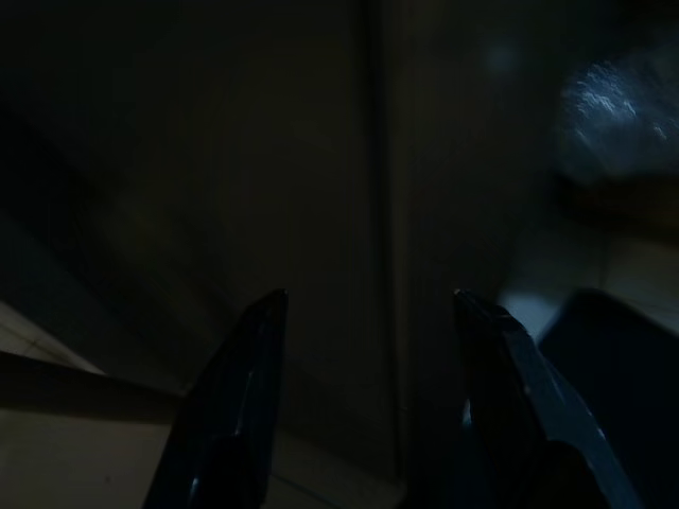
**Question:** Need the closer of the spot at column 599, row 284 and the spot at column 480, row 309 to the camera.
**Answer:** Of the spot at column 480, row 309 and the spot at column 599, row 284, the one nearer the lens is the spot at column 480, row 309.

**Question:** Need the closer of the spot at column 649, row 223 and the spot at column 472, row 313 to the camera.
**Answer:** Of the spot at column 472, row 313 and the spot at column 649, row 223, the one nearer the lens is the spot at column 472, row 313.

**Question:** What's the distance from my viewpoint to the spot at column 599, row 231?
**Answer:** The z-distance from the camera to the spot at column 599, row 231 is 90.0 cm.

